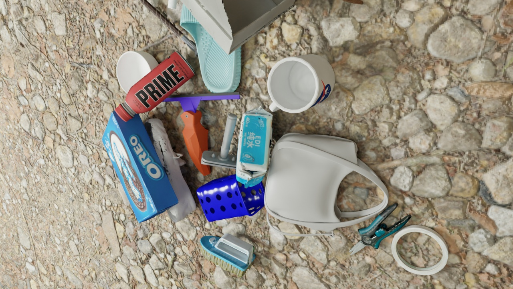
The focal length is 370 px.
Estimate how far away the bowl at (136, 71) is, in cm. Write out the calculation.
Opposite edges: (120, 87), (153, 56)
Real span across the line of sight ≈ 10.2 cm
Span in pixels = √((153 - 120)² + (87 - 56)²) = 45 px
Distance from the camera = focal length × real span / span in pixels = 370 × 10.2 / 45 = 83.9 cm
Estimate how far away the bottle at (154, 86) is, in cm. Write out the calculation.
Opposite edges: (118, 116), (186, 61)
Real span across the line of sight ≈ 18.1 cm
Span in pixels = √((186 - 118)² + (116 - 61)²) = 87 px
Distance from the camera = focal length × real span / span in pixels = 370 × 18.1 / 87 = 77.0 cm
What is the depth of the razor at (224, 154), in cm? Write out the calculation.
Opposite edges: (229, 113), (228, 168)
Real span across the line of sight ≈ 11.2 cm
Span in pixels = √((229 - 228)² + (168 - 113)²) = 55 px
Distance from the camera = focal length × real span / span in pixels = 370 × 11.2 / 55 = 75.3 cm
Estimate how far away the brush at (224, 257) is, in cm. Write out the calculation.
Opposite edges: (200, 239), (251, 263)
Real span across the line of sight ≈ 13.1 cm
Span in pixels = √((251 - 200)² + (263 - 239)²) = 56 px
Distance from the camera = focal length × real span / span in pixels = 370 × 13.1 / 56 = 86.6 cm
